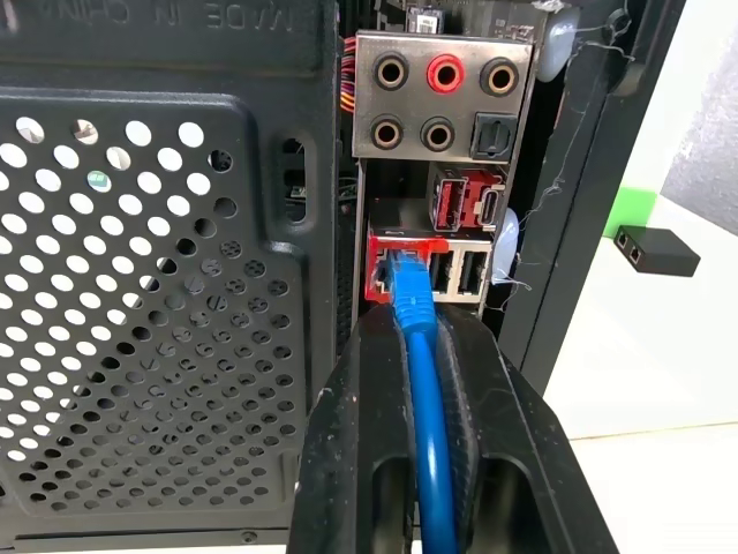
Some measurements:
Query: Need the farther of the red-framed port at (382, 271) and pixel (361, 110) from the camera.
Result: red-framed port at (382, 271)
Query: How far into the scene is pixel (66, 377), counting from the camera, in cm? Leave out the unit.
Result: 12.9
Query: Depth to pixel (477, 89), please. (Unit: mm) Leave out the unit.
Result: 100
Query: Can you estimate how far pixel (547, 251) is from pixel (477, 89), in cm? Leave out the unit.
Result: 4.6
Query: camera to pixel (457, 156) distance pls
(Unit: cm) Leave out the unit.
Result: 10.6
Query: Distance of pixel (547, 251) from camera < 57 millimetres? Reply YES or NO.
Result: NO
